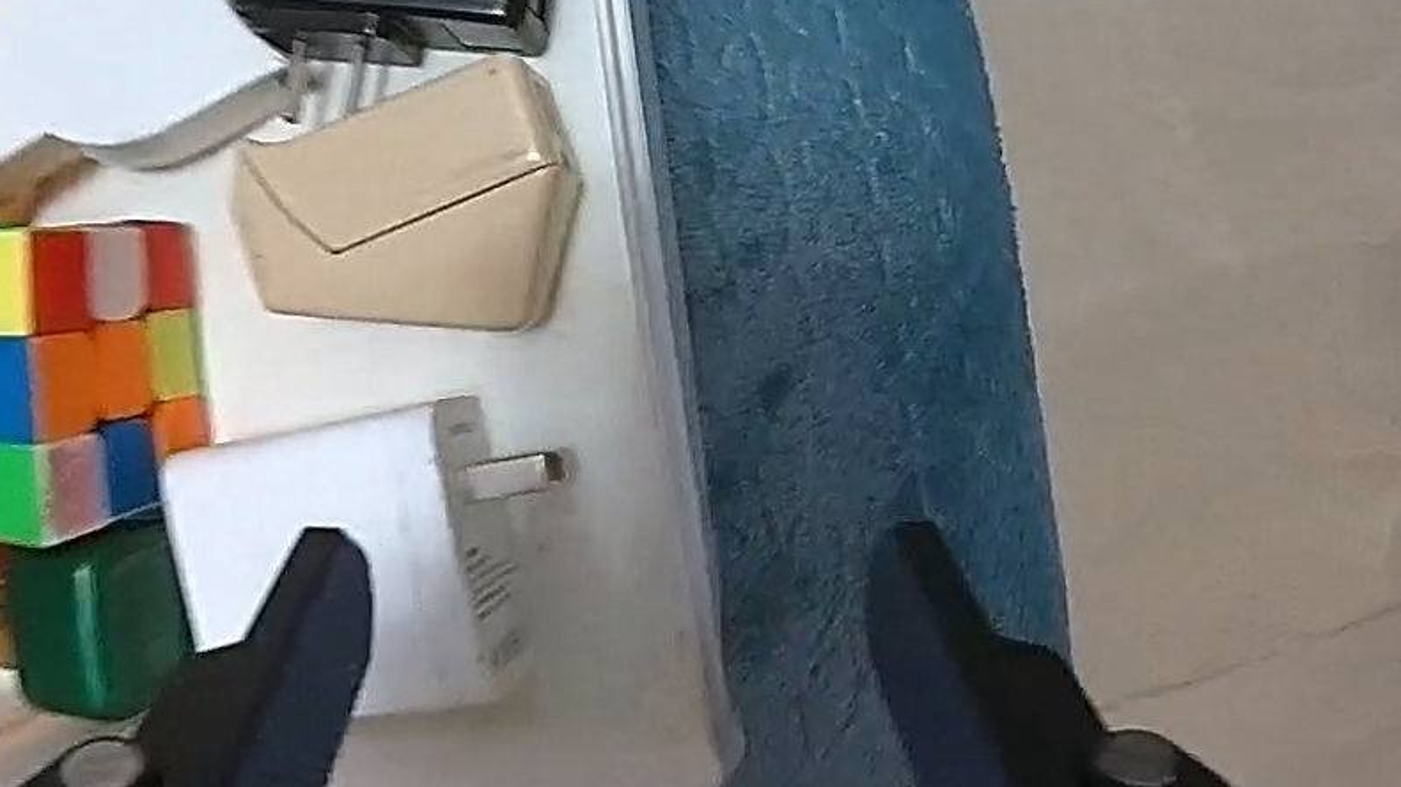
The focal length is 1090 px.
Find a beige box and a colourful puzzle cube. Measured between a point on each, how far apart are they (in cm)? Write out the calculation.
Beige box: at (424, 210), depth ~ 19.0 cm
Colourful puzzle cube: at (20, 282), depth ~ 16.5 cm
Offset in the image plane ~ 6.8 cm
Depth offset = 19.0 - 16.5 = 2.5 cm
Distance = sqrt(offset in the image plane**2 + depth offset**2) = sqrt(6.8**2 + 2.5**2) = 7.2 cm
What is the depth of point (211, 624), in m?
0.185
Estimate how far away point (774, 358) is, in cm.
20.3
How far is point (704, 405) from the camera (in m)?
0.204
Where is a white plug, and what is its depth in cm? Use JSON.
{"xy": [444, 514], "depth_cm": 18.2}
